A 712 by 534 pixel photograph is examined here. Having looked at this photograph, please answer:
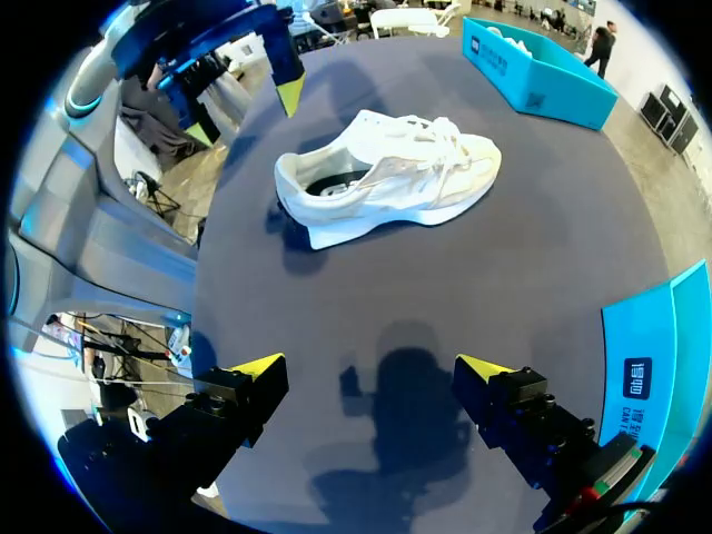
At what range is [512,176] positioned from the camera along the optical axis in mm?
290

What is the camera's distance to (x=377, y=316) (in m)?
0.266

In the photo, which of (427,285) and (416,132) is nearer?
(416,132)

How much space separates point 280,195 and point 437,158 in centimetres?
16.6

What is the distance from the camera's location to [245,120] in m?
0.453

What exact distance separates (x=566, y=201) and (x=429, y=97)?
32.8cm

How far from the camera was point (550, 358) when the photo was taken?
0.214m

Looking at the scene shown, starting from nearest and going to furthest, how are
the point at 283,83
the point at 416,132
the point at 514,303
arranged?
the point at 283,83 < the point at 416,132 < the point at 514,303

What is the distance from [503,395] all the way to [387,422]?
0.204m

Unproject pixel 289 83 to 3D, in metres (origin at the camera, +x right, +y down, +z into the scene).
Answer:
(-0.064, -0.147, 0.129)

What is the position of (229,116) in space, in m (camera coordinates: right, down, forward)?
(-0.969, -1.074, 1.108)

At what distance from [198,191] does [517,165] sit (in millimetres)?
2214

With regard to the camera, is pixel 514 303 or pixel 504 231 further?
pixel 504 231

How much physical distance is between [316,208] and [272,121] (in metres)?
0.387

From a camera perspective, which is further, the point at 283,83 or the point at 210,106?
the point at 210,106

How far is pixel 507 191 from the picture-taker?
0.932 feet

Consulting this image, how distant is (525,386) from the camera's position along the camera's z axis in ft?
0.222

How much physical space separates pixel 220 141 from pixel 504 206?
2.530 metres

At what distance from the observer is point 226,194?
373mm

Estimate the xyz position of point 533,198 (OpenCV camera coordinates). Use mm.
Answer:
(241, -112, 275)

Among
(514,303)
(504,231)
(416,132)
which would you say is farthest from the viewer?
(504,231)

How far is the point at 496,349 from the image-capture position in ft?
0.762

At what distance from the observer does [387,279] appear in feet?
0.907
